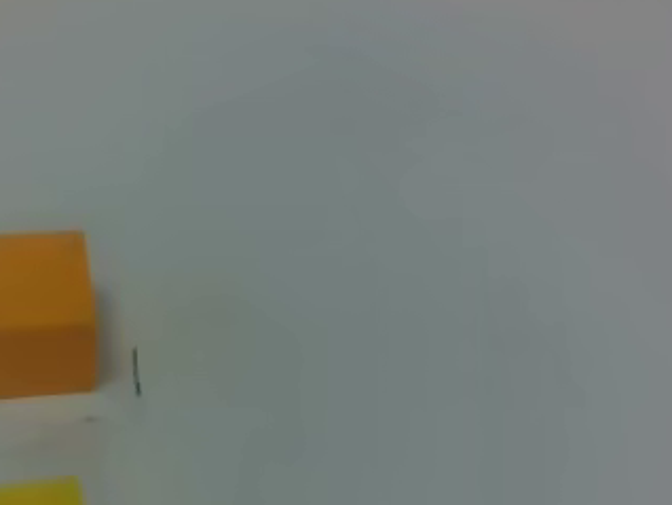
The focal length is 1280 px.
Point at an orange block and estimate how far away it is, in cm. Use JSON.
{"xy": [30, 288], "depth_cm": 42.2}
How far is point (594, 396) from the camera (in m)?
0.479
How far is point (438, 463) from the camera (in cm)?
45.1
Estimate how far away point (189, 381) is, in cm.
46.1
